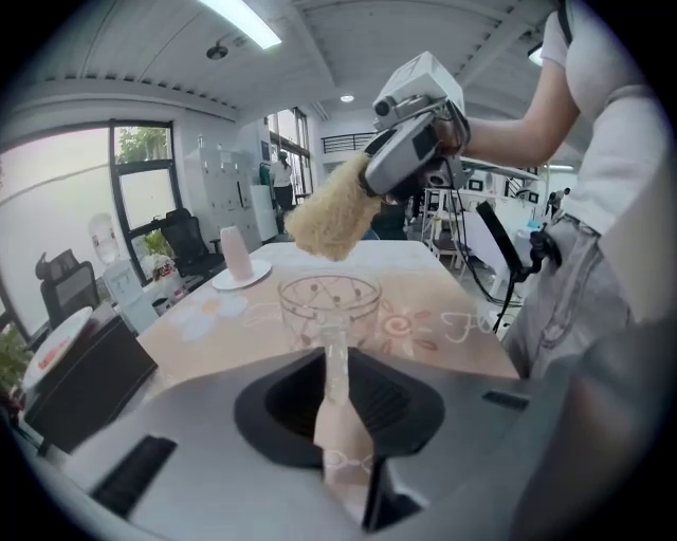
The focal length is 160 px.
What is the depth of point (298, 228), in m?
0.112
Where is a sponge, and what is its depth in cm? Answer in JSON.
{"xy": [329, 220], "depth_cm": 11.1}
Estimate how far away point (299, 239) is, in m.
0.115
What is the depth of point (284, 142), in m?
3.561
